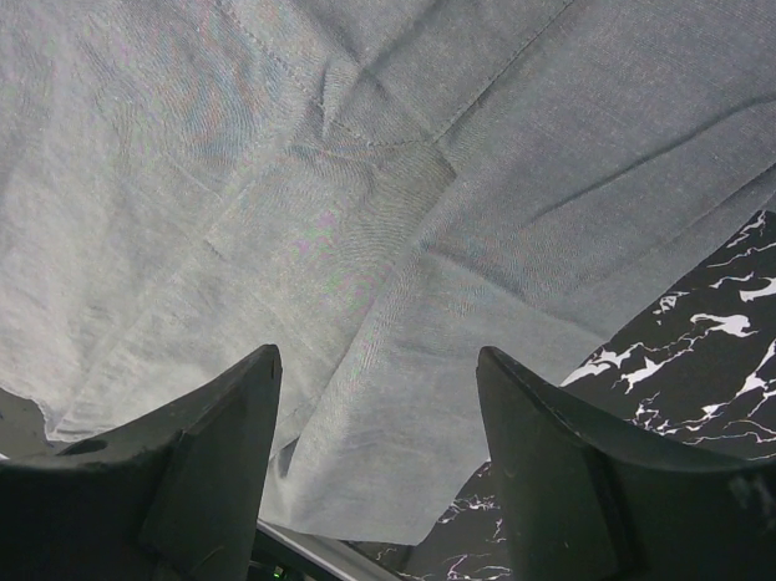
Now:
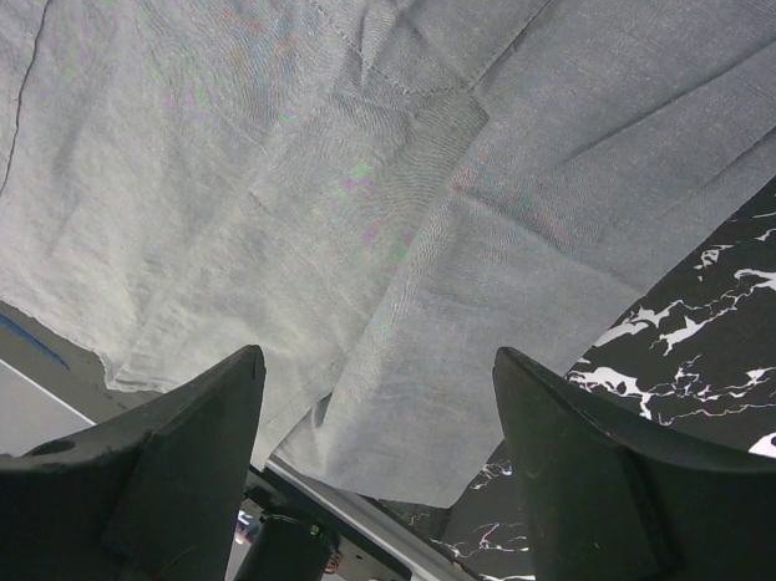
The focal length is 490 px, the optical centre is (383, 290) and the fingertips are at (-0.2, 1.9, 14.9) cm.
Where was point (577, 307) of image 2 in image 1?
[543, 353]
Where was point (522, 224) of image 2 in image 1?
[490, 278]
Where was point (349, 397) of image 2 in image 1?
[314, 448]
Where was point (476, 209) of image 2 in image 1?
[444, 265]
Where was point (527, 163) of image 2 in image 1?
[495, 221]
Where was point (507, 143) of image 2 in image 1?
[475, 203]
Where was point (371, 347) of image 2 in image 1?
[338, 399]
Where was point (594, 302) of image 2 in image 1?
[560, 348]
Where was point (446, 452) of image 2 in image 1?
[414, 492]
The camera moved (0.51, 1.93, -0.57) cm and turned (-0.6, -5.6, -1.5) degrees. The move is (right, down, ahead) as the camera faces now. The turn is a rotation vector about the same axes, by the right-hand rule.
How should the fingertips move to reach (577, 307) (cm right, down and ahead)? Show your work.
Match in image 1: (543, 353)
Lens distortion: small
Corrected for the turn = (543, 353) rotated by (0.6, 5.6, 1.5) degrees = (596, 355)
Parallax in y = 355 - 307 = 48 px
Pixels from centre = 355 - 290 = 65 px
Depth = (focal length · move down - pixels from centre · move ahead) / parallax = (490 · 1.93 - 65 · (-0.57)) / 48 = (945.7 - (-37.05)) / 48 = 982.75 / 48 = 20.5 cm
Right of the camera = (x - centre x) · depth / focal length = (577 - 383) · 20.5 / 490 = 8.1 cm
Down from the camera = (y - centre y) · depth / focal length = (307 - 290) · 20.5 / 490 = 0.7 cm
From the fingertips = (right, down, depth) - fingertips = (8.1, 0.7, 20.5) - (-0.2, 1.9, 14.9) = (8.3, -1.2, 5.6) cm
Between the fingers? no
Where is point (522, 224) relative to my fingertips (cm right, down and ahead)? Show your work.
Match in image 1: (490, 278)
Lens distortion: small
Corrected for the turn = (490, 278) rotated by (0.6, 5.6, 1.5) degrees = (542, 276)
Parallax in y = 276 - 224 = 52 px
Pixels from centre = 276 - 290 = -14 px
Depth = (focal length · move down - pixels from centre · move ahead) / parallax = (490 · 1.93 - (-14) · (-0.57)) / 52 = (945.7 - 7.98) / 52 = 937.72 / 52 = 18.0 cm
Right of the camera = (x - centre x) · depth / focal length = (522 - 383) · 18.0 / 490 = 5.1 cm
Down from the camera = (y - centre y) · depth / focal length = (224 - 290) · 18.0 / 490 = -2.4 cm
From the fingertips = (right, down, depth) - fingertips = (5.1, -2.4, 18.0) - (-0.2, 1.9, 14.9) = (5.3, -4.3, 3.1) cm
Between the fingers? no
